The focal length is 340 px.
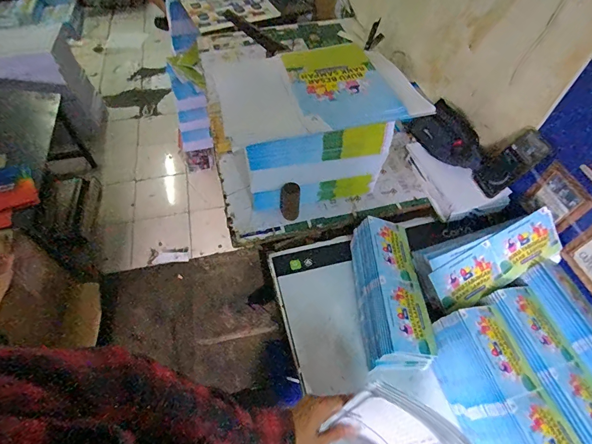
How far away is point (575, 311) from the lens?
26.67 inches

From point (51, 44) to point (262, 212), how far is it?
2.303 metres

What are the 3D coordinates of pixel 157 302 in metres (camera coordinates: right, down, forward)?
(-0.695, 0.402, 1.706)

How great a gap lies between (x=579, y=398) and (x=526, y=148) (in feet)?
1.726

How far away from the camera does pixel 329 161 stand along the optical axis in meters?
0.790

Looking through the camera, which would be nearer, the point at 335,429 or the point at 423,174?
the point at 335,429

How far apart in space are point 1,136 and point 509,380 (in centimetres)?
199.7

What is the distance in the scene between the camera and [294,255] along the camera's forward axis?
86.4 centimetres

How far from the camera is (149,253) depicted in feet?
5.957

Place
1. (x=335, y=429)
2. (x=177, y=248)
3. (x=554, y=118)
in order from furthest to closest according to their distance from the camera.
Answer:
1. (x=177, y=248)
2. (x=554, y=118)
3. (x=335, y=429)

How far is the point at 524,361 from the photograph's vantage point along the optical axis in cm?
61.6

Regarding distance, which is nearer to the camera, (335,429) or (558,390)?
(335,429)

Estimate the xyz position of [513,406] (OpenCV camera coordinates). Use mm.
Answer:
(349, 296, 549)

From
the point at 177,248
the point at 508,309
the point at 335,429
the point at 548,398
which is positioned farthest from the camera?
the point at 177,248

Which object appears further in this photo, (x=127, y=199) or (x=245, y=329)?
(x=127, y=199)

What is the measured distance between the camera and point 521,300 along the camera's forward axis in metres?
0.685

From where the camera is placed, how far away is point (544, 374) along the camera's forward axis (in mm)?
602

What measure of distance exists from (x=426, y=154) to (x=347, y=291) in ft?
1.530

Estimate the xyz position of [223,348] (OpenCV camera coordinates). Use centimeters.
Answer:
(-32.0, 55.7, 150.9)

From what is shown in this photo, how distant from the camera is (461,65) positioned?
3.329 ft

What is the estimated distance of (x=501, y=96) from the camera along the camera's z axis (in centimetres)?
86.9

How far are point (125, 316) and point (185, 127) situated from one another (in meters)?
1.194

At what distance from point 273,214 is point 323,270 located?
0.187 m
